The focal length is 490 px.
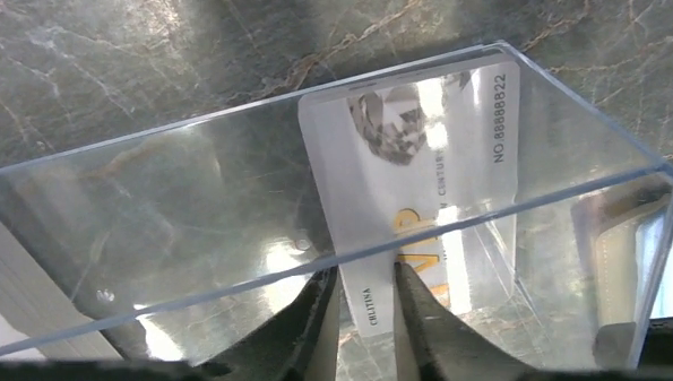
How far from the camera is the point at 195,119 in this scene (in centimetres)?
12.4

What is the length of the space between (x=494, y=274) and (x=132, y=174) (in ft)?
0.394

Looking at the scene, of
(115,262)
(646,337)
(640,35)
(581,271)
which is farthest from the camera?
(581,271)

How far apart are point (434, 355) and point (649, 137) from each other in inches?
4.44

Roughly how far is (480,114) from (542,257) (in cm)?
6.8

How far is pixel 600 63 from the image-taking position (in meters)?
0.128

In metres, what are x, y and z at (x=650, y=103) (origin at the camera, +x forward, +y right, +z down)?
(0.137, 0.092, -0.025)

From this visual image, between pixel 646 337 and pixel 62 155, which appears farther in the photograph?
pixel 62 155

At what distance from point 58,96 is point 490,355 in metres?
0.108

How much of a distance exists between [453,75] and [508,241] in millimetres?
67

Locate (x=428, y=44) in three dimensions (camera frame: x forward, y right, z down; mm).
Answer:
(120, 23, -35)

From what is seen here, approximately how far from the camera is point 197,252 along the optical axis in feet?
0.484

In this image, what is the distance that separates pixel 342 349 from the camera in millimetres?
83

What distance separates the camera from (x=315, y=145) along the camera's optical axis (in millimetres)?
131

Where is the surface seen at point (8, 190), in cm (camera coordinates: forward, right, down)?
(12.9, -8.2, 0.0)

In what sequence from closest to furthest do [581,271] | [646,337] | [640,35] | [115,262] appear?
[646,337] < [640,35] < [115,262] < [581,271]

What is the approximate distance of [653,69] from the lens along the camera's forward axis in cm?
13.1

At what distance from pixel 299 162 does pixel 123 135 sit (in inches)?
1.71

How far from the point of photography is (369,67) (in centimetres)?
12.1

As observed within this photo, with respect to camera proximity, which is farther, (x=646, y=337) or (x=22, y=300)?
(x=22, y=300)

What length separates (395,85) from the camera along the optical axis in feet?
0.400

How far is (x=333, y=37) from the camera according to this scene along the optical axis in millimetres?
117
